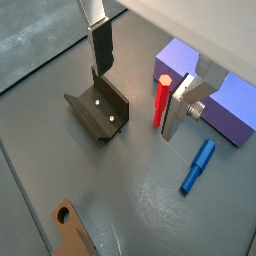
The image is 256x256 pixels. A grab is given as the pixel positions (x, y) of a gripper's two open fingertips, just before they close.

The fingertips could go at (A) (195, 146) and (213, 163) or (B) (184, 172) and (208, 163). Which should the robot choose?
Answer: A

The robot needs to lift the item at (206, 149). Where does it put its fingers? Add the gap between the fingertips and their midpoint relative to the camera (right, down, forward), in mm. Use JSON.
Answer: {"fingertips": [[186, 157], [207, 177]], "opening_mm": 45, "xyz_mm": [140, 58, 304]}

